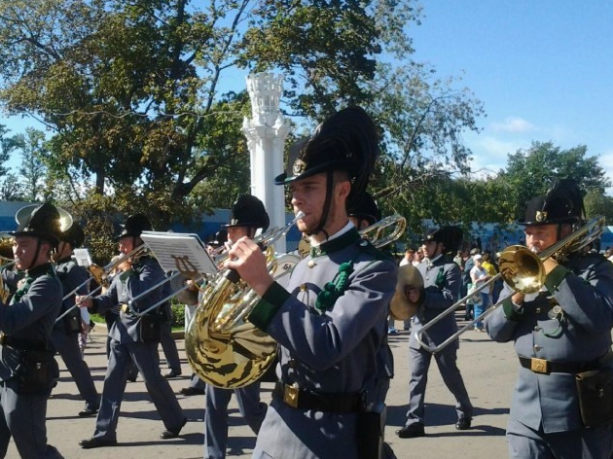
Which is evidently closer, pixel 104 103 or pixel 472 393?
pixel 472 393

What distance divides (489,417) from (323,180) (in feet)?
19.6

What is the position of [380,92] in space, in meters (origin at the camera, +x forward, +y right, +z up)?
(25.97, 2.53, 4.66)

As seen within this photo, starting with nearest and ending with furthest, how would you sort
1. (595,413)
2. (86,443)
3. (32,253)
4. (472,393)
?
(595,413) → (32,253) → (86,443) → (472,393)

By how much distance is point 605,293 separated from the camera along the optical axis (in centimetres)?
392

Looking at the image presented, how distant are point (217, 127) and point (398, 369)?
10.9 meters

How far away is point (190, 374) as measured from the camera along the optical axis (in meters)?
10.8

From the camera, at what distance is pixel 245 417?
17.5 feet

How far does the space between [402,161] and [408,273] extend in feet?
68.6

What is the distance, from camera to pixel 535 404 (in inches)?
152

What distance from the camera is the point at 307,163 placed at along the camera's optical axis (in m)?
2.80

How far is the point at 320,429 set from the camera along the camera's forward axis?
266 cm

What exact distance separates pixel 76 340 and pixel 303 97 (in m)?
13.1

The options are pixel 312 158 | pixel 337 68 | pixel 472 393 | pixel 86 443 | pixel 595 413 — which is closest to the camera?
pixel 312 158

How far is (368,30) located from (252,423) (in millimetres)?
16730

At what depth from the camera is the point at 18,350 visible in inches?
173

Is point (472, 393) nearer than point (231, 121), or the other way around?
point (472, 393)

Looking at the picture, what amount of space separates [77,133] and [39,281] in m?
18.4

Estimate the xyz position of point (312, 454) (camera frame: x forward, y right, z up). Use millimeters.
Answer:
(2621, 22, -786)

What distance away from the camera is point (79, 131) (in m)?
21.7

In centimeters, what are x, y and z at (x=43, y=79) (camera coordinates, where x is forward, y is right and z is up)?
(2285, -802, 458)

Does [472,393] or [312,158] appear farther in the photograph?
[472,393]

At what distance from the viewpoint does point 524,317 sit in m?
4.14
